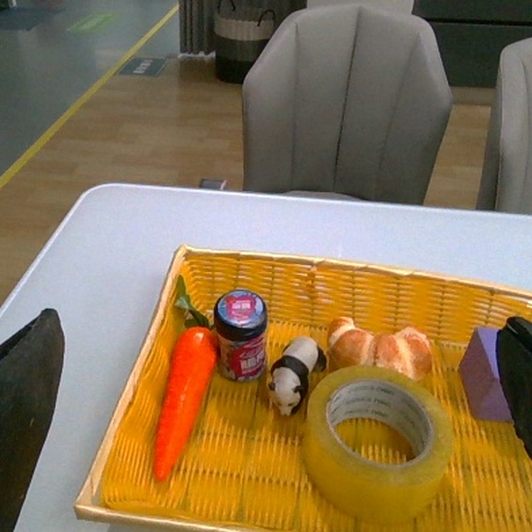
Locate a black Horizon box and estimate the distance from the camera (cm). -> This image doesn't seem to have a black Horizon box in it.
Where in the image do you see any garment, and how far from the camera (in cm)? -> The camera can't see the garment from here.
